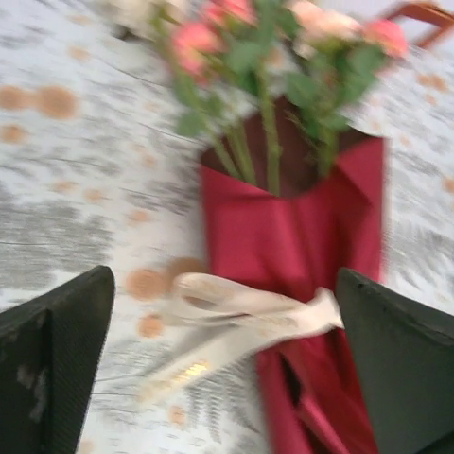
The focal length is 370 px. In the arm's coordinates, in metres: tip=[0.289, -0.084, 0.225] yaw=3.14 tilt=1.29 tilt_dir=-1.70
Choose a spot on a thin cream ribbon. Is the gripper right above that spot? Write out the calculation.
Thin cream ribbon: at (260, 319)
Going straight down, the gripper lands at: (133, 331)
Offset right in the picture ~ 0.095 m
Offset up in the picture ~ 0.008 m
Picture right, in the arm's axes = (cos(yaw), sin(yaw)) = (cos(3.14), sin(3.14)) = (-1.000, 0.002)
Picture up, in the arm's axes = (-sin(yaw), cos(yaw)) = (-0.002, -1.000)
Move = offset right * picture right + offset up * picture up = 0.095 * (-1.000, 0.002) + 0.008 * (-0.002, -1.000) = (-0.095, -0.008) m
New position = tip + move = (0.289, -0.084) + (-0.095, -0.008) = (0.194, -0.092) m
Length of the move = sqrt((-0.095)**2 + (-0.008)**2) = 0.095 m
Lined up (within 0.02 m)? 0.095 >= 0.02, so no
